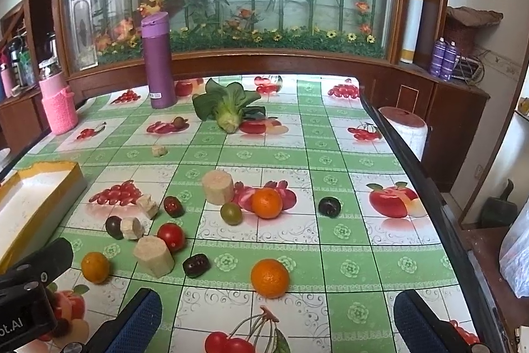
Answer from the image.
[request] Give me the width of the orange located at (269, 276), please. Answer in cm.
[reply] 3.3
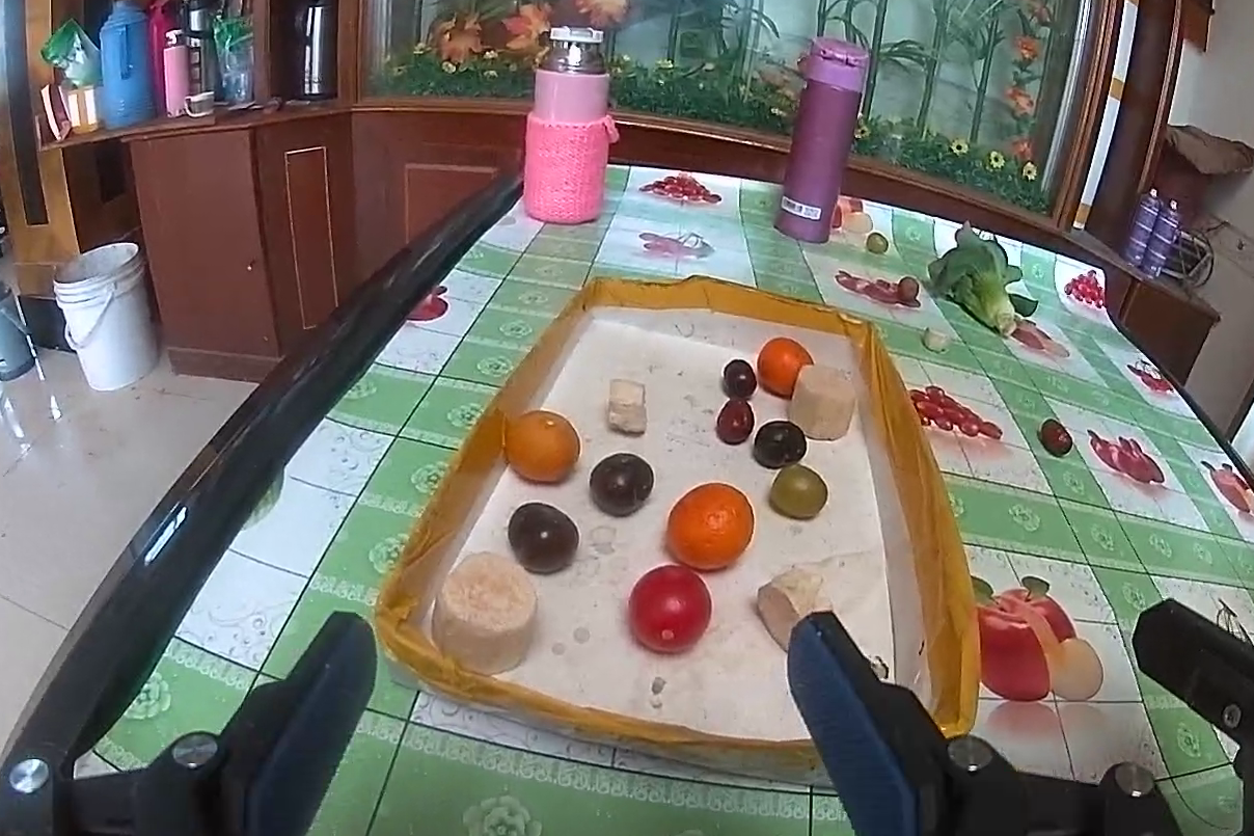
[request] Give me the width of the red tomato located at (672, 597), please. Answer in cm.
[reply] 2.9
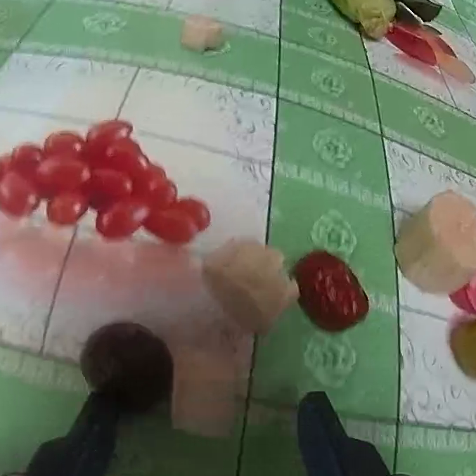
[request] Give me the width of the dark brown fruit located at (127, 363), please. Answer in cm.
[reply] 2.8
